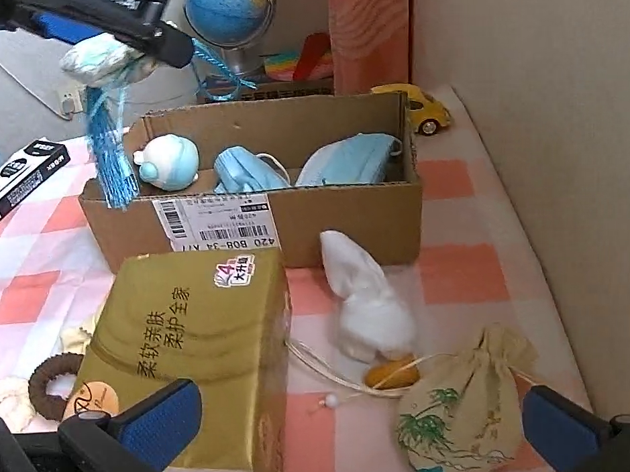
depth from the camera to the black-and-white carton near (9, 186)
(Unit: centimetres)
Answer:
42.2 cm
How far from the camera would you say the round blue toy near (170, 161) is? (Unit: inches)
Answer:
14.6 in
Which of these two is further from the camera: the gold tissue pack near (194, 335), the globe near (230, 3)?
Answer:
the globe
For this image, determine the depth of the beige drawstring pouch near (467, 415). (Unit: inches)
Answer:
8.9 in
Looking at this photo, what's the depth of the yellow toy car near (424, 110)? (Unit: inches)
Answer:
18.0 in
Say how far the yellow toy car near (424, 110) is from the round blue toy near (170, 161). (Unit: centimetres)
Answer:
23.8 cm
